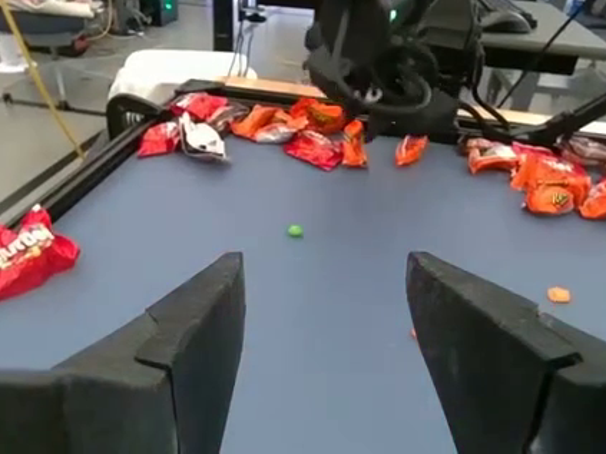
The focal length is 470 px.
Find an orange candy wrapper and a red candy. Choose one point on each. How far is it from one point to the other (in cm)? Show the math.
Orange candy wrapper: at (353, 146), depth ≈ 56.8 cm
Red candy: at (25, 255), depth ≈ 35.3 cm
Difference across the image ≈ 30.2 cm
Depth difference = 56.8 − 35.3 = 21.5 cm
Total distance = √(difference across the image² + depth difference²) = √(30.2² + 21.5²) = 37.1 cm
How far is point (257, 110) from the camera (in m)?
0.634
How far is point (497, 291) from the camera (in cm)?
8.2
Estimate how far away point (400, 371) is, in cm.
31.1
